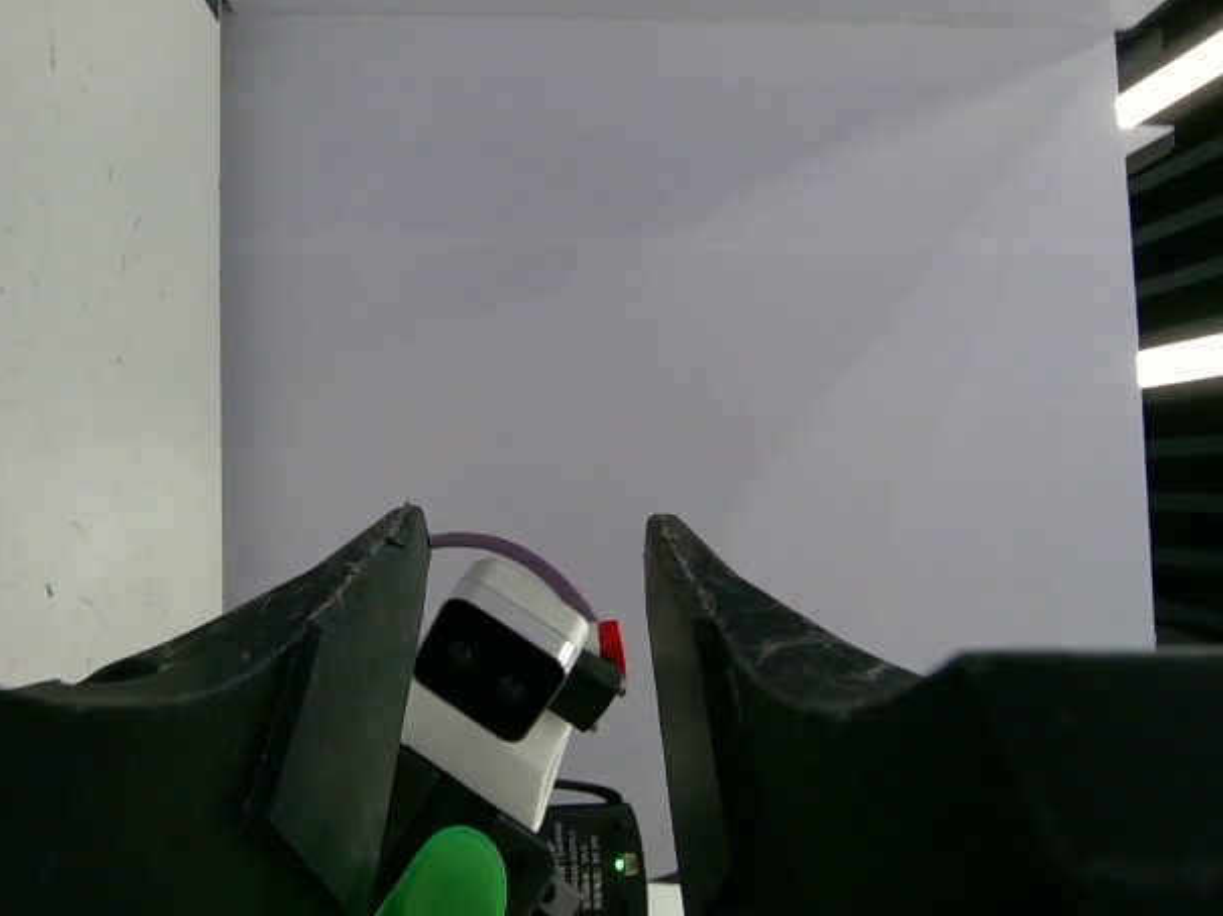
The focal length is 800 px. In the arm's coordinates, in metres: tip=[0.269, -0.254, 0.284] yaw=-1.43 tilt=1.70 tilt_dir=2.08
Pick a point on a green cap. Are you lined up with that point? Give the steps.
Green cap: pixel (453, 876)
Going straight down, the gripper lands: left of the picture
Gap right in the picture ≈ -0.002 m
Gap up in the picture ≈ 0.110 m
Picture right, in the arm's axes = (cos(yaw), sin(yaw)) = (cos(-1.43), sin(-1.43)) = (0.140, -0.990)
Picture up, in the arm's axes = (-sin(yaw), cos(yaw)) = (0.990, 0.140)
Move = gap right · picture right + gap up · picture up = -0.002 · (0.140, -0.990) + 0.110 · (0.990, 0.140) = (0.109, 0.017) m
Goal = tip + move = (0.269, -0.254) + (0.109, 0.017) = (0.378, -0.237) m
Length of the move = √(0.109² + 0.017²) = 0.110 m
Lined up (within 0.02 m)? 0.110 ≥ 0.02, so no
